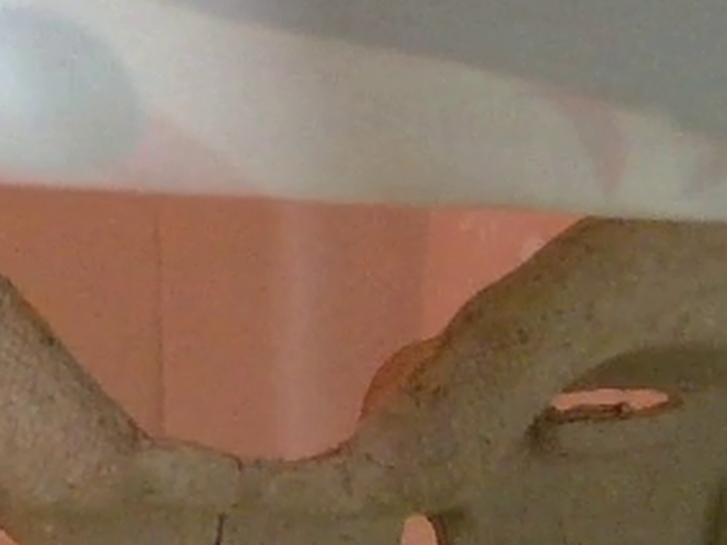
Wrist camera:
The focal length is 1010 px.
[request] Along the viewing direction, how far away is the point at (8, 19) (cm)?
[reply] 5 cm
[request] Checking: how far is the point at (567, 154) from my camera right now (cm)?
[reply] 7 cm
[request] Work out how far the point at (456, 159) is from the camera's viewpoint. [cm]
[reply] 7 cm
